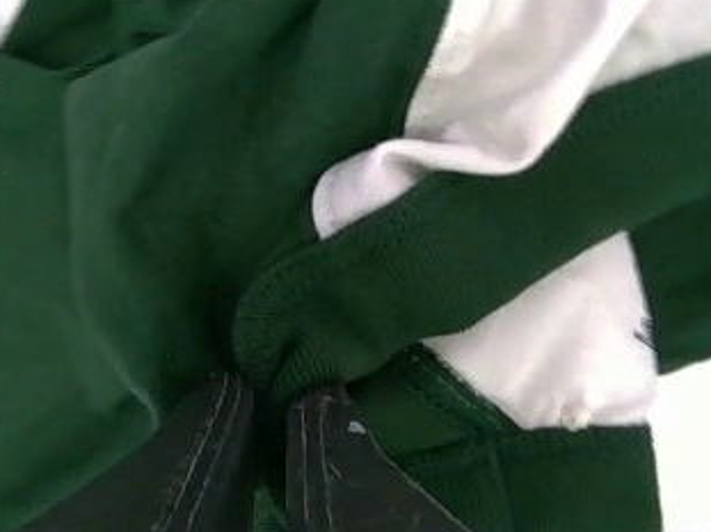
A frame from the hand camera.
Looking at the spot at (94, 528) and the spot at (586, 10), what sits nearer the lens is the spot at (94, 528).
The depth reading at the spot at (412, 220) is 15.1 centimeters.
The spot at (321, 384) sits 13.5 centimeters from the camera.
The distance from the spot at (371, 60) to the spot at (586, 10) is 3.9 centimeters.
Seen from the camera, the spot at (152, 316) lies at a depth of 14.9 centimeters.
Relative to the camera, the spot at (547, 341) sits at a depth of 17.1 centimeters.
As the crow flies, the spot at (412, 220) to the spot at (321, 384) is 3.3 centimeters.
